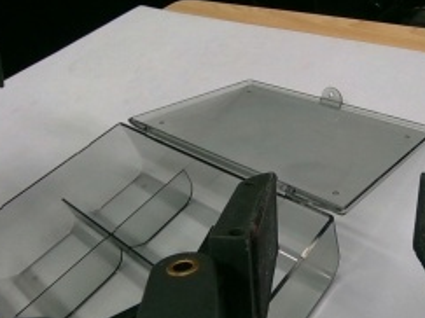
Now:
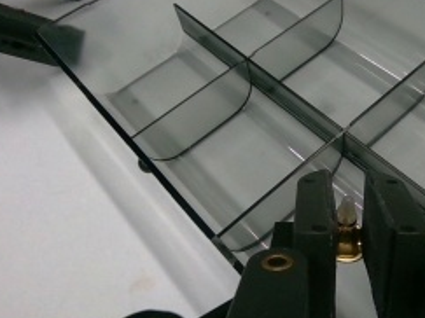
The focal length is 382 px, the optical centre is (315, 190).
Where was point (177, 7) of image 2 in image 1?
[64, 201]
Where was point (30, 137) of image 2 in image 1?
out of view
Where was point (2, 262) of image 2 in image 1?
out of view
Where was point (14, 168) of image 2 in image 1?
out of view
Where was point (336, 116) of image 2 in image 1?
hidden
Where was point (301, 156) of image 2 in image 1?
hidden
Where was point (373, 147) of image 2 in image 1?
hidden
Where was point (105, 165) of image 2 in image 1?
out of view
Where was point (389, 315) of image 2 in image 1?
on the gripper
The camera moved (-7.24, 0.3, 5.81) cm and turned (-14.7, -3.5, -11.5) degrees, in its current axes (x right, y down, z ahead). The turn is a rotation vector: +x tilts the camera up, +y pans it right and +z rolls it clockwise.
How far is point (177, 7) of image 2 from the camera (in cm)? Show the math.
Match in image 1: (64, 201)
Lens distortion: small
Without the rotation = (64, 201) rotated by (14.7, 3.5, 11.5) degrees = (99, 55)
Disparity in x = 99 − 177 = -78 px
Pixels from centre = 99 − 315 = -216 px
Depth = (focal length × move right − pixels from centre × move ahead) / disparity = (382 × (-7.24) − (-216) × 5.81) / (-78) = (-2765.68 − (-1254.96)) / (-78) = -1510.72 / (-78) = 19.4 cm
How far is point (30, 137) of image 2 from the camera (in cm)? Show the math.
Match in image 1: out of view, so can't triangulate
Estimated depth ≈ 19.0 cm
